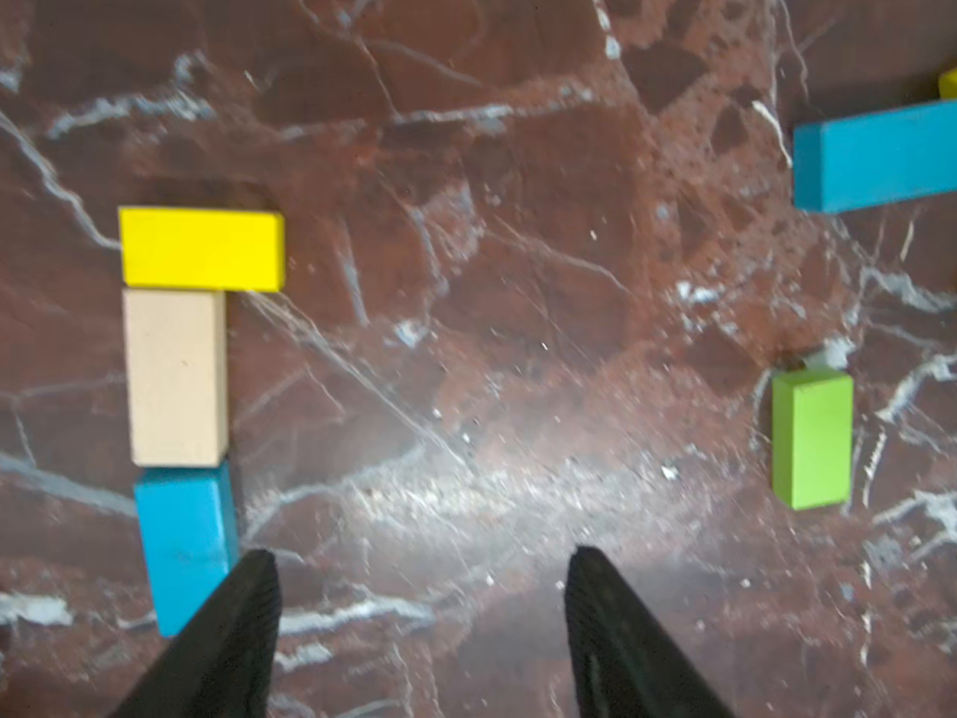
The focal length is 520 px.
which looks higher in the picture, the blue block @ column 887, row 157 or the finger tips The blue block @ column 887, row 157 is higher in the picture.
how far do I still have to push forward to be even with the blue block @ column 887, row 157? 120 mm along the approach axis.
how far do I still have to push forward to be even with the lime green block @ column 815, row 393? 98 mm along the approach axis.
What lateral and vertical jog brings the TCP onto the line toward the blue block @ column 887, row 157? Just 165 mm to the right and 43 mm up.
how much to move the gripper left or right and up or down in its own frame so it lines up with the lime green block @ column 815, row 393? The in-plane displacement from the gripper axis to the lime green block @ column 815, row 393 amounts to 153 mm to the right and 37 mm down.
